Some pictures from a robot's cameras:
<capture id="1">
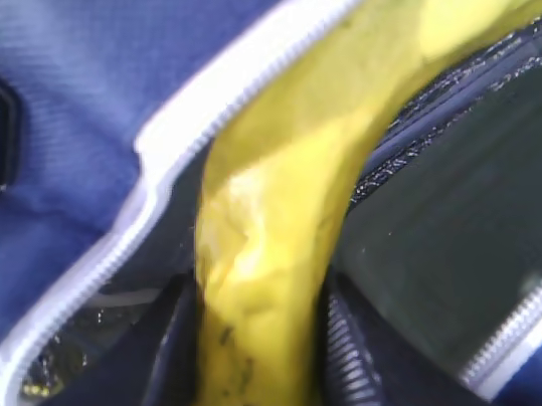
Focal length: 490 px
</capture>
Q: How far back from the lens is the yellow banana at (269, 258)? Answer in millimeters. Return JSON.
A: {"answer_mm": 93}
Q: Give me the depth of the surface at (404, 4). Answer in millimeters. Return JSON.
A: {"answer_mm": 88}
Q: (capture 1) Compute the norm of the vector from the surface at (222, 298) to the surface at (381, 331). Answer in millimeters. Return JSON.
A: {"answer_mm": 30}
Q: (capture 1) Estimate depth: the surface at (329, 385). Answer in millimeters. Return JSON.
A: {"answer_mm": 103}
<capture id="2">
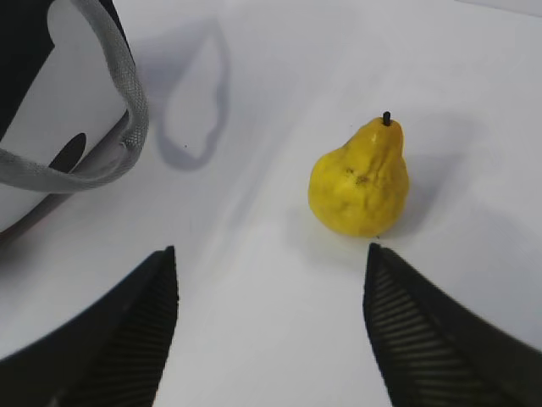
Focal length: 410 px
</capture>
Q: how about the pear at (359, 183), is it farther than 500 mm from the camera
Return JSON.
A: {"answer": false}
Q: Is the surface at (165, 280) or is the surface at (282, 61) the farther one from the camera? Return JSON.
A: {"answer": "surface at (282, 61)"}
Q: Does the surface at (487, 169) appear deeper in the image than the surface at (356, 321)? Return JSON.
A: {"answer": true}
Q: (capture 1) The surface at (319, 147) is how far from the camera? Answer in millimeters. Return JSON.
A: {"answer_mm": 92}
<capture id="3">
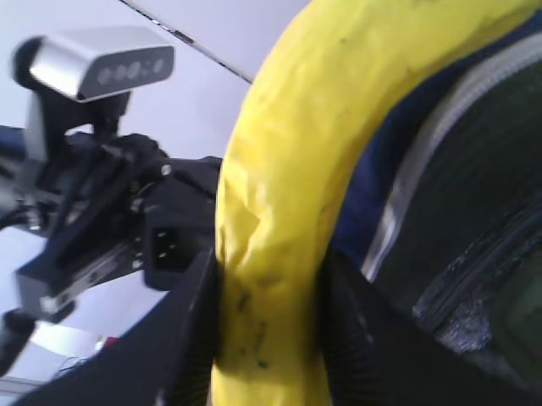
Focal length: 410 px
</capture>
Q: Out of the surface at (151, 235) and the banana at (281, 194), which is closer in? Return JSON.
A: {"answer": "banana at (281, 194)"}
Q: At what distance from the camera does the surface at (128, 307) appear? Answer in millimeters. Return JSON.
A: {"answer_mm": 1164}
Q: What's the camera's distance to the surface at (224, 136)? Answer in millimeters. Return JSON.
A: {"answer_mm": 930}
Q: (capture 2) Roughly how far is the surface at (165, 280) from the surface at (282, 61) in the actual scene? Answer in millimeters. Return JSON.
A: {"answer_mm": 381}
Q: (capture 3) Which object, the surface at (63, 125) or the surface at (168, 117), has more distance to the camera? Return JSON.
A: {"answer": "surface at (168, 117)"}
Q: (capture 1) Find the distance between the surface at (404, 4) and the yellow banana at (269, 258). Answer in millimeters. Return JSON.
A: {"answer_mm": 52}
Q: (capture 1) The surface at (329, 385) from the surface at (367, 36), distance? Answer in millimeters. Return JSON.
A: {"answer_mm": 69}
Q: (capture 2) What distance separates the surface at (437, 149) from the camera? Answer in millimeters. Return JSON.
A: {"answer_mm": 361}
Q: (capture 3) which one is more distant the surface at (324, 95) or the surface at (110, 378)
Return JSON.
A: {"answer": "surface at (324, 95)"}
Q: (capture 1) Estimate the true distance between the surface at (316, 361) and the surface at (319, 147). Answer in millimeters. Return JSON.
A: {"answer_mm": 47}
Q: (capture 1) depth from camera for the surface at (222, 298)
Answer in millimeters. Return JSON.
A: {"answer_mm": 95}
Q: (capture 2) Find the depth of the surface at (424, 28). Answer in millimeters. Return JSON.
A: {"answer_mm": 445}
